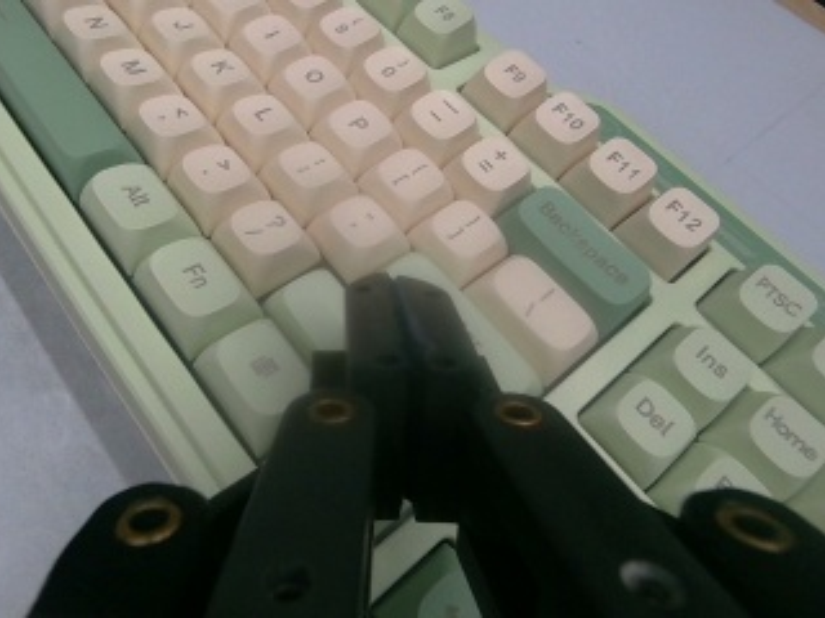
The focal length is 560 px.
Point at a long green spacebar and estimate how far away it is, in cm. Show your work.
Location: (78, 137)
Opposite edges: (5, 103), (66, 60)
Size in pixels = √((66 − 5)² + (103 − 60)²) = 75 px
Real size ≈ 1.7 cm
Depth = focal length × real size ÷ size in pixels = 560 × 1.7 ÷ 75 = 12.7 cm
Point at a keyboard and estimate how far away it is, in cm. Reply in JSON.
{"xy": [238, 153], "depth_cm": 13.3}
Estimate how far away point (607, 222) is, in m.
0.138
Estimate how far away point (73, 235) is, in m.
0.118
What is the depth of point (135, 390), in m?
0.106
